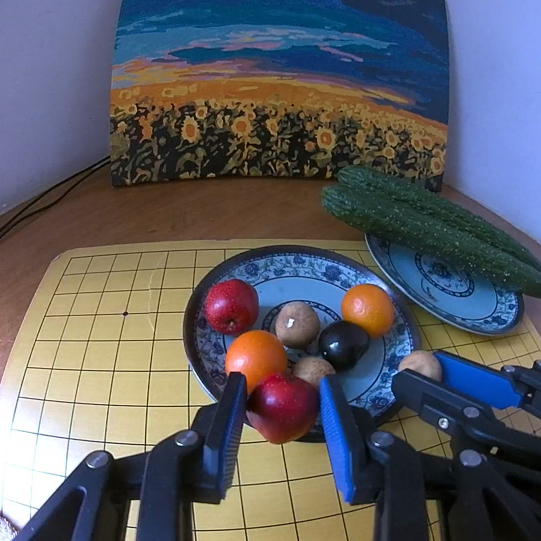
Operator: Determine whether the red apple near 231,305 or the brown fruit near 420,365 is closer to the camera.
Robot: Pretty sure it's the brown fruit.
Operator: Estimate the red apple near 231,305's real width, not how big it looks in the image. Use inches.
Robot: The red apple near 231,305: about 1.2 inches.
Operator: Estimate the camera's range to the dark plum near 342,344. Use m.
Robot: The dark plum near 342,344 sits about 0.158 meters away.
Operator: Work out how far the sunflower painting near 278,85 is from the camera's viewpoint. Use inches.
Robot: Estimated at 11.7 inches.
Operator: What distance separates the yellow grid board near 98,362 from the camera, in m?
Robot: 0.157 meters or so.
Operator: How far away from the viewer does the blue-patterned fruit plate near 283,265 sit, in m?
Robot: I'd estimate 0.224 meters.
